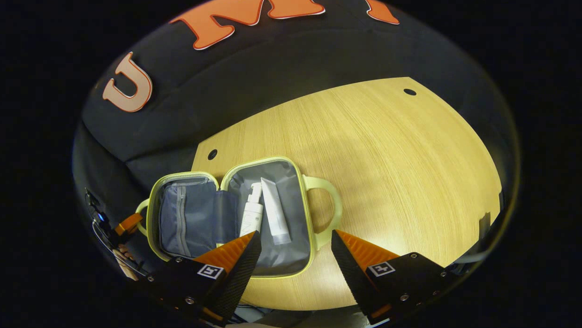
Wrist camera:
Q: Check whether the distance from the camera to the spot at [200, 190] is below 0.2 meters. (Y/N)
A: N
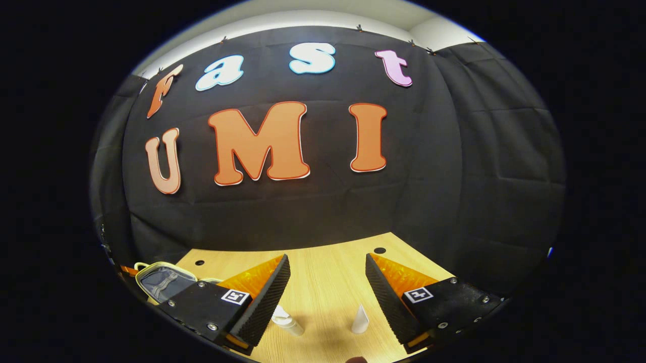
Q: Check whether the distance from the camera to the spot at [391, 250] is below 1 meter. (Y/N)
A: Y
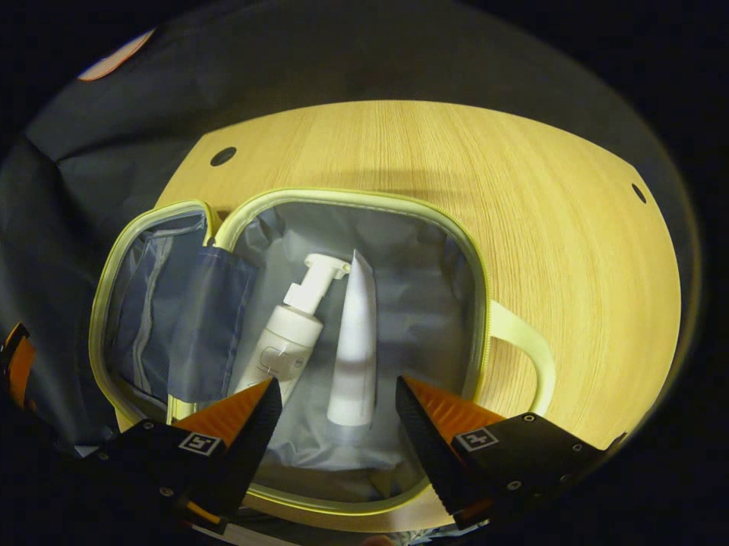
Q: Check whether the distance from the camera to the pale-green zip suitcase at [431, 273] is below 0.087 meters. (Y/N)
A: N
